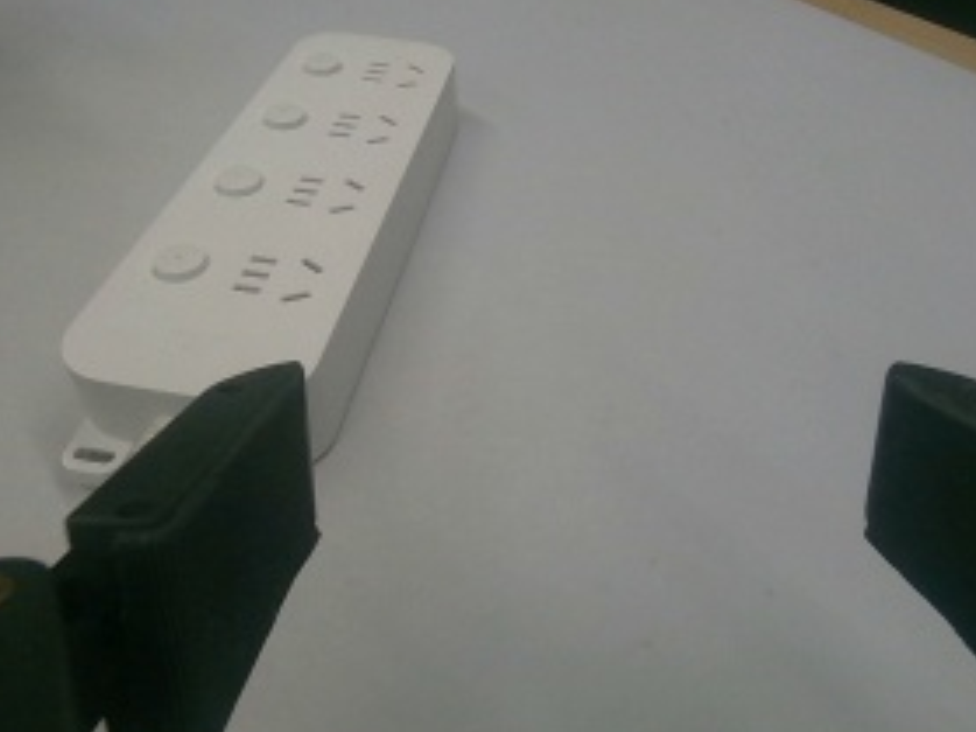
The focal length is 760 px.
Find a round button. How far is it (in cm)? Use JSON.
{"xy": [180, 260], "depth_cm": 21.7}
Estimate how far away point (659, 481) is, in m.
0.217
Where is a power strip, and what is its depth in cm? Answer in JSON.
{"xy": [246, 288], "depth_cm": 21.4}
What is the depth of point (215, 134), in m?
0.325
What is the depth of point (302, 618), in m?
0.181
